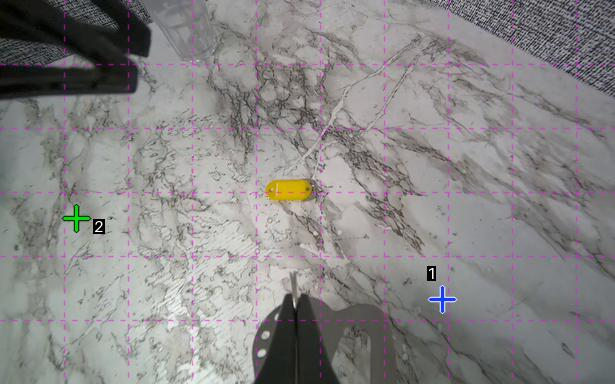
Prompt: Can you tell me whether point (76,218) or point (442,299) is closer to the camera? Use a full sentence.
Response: Of point (76,218) and point (442,299), the one in front from the camera's view is point (442,299).

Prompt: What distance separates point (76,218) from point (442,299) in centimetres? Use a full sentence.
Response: As the crow flies, point (76,218) to point (442,299) is 37.2 cm.

